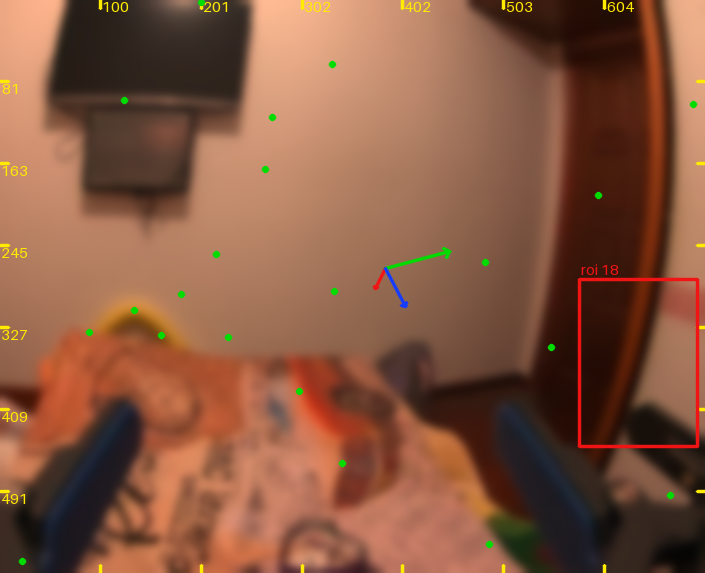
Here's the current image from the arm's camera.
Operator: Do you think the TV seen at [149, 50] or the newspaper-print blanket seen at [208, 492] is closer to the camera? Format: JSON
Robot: {"value": "newspaper-print blanket"}
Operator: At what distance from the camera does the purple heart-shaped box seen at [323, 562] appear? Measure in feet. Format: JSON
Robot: {"value_ft": 1.3}
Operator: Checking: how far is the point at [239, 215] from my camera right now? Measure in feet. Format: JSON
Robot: {"value_ft": 5.1}
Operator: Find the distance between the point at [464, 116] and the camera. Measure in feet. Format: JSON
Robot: {"value_ft": 6.2}
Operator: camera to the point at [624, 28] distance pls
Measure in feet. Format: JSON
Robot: {"value_ft": 4.9}
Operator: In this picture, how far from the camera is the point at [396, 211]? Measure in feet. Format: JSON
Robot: {"value_ft": 6.0}
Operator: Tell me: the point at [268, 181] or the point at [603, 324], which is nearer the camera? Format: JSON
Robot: {"value": "point at [268, 181]"}
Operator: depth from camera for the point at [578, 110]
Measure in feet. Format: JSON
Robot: {"value_ft": 6.4}
